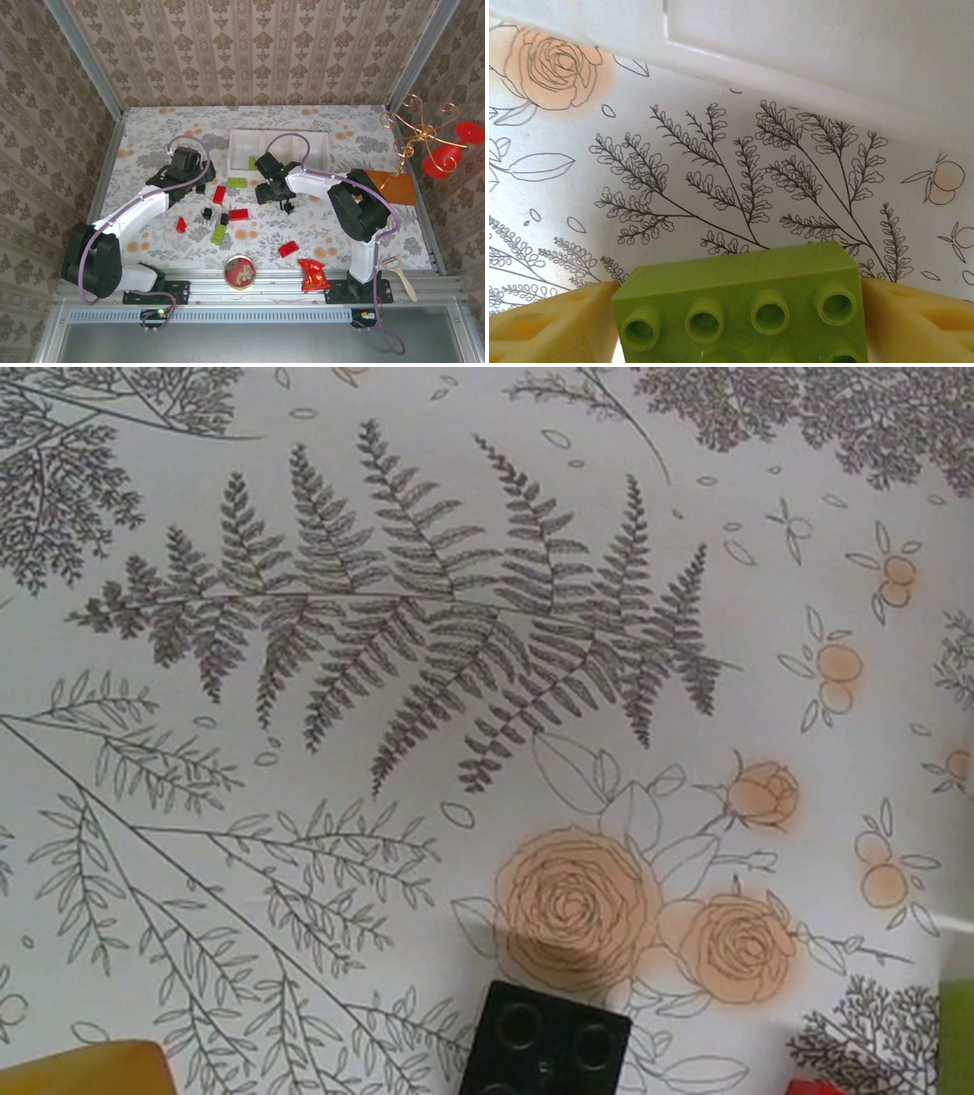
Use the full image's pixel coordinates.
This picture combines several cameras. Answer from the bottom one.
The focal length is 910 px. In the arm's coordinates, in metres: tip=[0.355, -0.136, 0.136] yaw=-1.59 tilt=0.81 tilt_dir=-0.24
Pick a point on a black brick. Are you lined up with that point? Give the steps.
Black brick: at (542, 1073)
Where the gripper would land if lowered straight down: (518, 1069)
Gap right in the picture: about 0.005 m
Gap up in the picture: about -0.001 m
Picture right, in the arm's axes = (cos(yaw), sin(yaw)) = (cos(-1.59), sin(-1.59)) = (-0.019, -1.000)
Picture up, in the arm's axes = (-sin(yaw), cos(yaw)) = (1.000, -0.019)
Move = gap right * picture right + gap up * picture up = 0.005 * (-0.019, -1.000) + (-0.001) * (1.000, -0.019) = (-0.001, -0.005) m
New position = tip + move = (0.355, -0.136) + (-0.001, -0.005) = (0.354, -0.141) m
Distance to move = sqrt((-0.001)^2 + (-0.005)^2) = 0.005 m
Lined up (within 0.02 m)? 0.005 < 0.02, so yes
